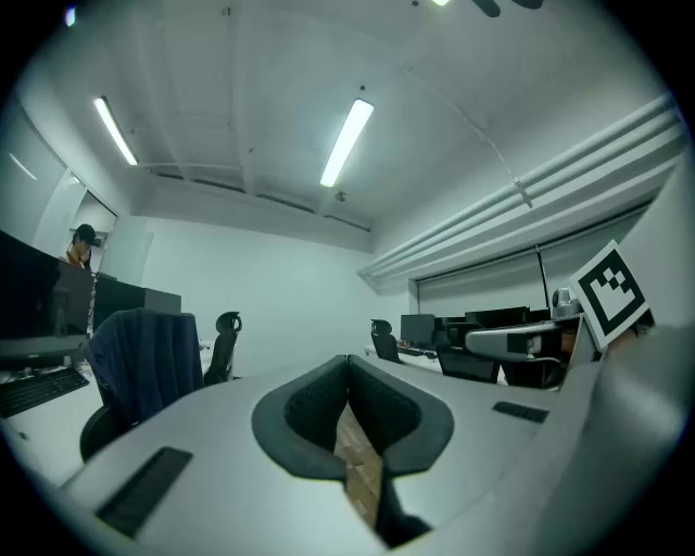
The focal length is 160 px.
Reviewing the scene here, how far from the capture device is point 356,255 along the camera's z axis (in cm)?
389.2

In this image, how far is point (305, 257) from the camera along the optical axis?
3311 millimetres

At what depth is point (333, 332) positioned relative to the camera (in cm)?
315.0

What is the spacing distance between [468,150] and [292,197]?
343.2cm

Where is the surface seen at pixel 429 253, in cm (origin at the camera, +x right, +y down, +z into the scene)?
(123.2, -32.3, 234.0)

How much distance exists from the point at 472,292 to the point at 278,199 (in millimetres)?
4008

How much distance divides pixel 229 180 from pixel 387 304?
4.277 metres

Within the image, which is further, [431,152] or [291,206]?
[291,206]

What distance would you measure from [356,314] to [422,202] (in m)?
2.576

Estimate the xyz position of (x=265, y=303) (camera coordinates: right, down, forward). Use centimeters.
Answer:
(-148.9, 51.9, 275.8)

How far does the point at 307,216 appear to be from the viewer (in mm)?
3580

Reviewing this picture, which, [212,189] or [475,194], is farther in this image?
[212,189]

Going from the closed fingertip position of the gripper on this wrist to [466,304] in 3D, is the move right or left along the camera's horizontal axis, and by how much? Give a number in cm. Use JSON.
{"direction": "right", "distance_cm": 154.3}

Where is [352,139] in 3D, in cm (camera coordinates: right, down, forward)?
(4.5, -146.4, 148.5)

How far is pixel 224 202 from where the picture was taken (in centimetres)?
283.9

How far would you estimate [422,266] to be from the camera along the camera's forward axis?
2527 millimetres

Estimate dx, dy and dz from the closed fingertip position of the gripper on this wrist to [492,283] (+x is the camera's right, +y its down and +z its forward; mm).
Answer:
(1730, 58, 1503)

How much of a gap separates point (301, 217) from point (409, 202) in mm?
2325

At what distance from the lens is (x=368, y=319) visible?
3.558m

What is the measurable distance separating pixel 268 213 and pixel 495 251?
395.1 centimetres

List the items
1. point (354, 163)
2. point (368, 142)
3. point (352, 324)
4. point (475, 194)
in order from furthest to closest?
point (352, 324), point (354, 163), point (368, 142), point (475, 194)

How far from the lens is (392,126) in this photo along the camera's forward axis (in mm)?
1795

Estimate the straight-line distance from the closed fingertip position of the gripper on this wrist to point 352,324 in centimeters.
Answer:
340.8

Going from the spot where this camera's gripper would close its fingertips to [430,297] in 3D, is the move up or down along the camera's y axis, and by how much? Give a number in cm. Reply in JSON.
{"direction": "down", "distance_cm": 29.5}

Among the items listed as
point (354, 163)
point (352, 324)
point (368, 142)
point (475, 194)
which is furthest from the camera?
point (352, 324)

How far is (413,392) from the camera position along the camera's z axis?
6.0cm
